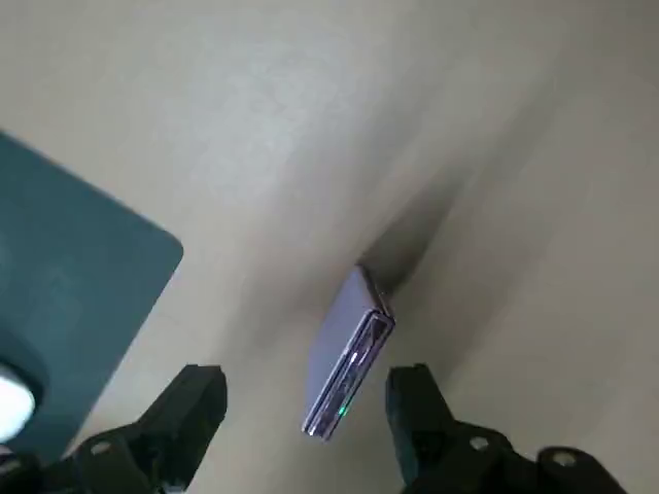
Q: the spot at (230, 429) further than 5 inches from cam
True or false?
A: true
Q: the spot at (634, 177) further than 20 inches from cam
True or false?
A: false
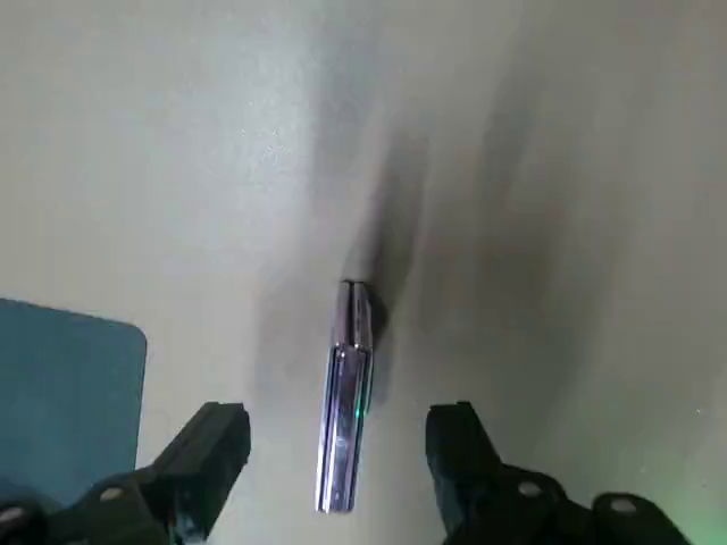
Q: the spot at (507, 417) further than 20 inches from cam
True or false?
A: false
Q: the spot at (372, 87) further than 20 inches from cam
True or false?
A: false
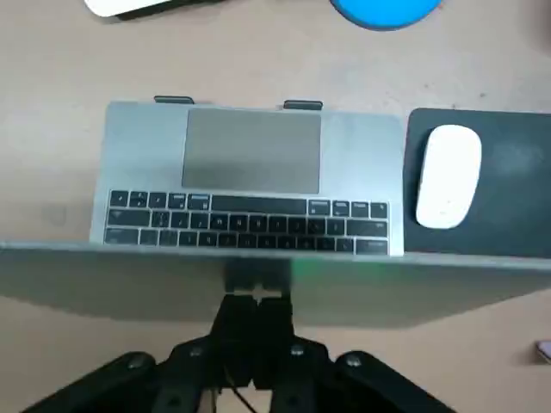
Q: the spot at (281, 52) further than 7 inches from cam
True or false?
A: true
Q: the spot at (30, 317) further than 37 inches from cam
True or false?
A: false
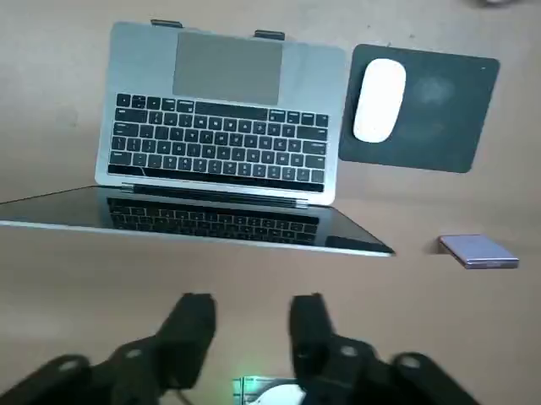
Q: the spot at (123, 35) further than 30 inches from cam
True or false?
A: false
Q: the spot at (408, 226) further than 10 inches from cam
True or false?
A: true
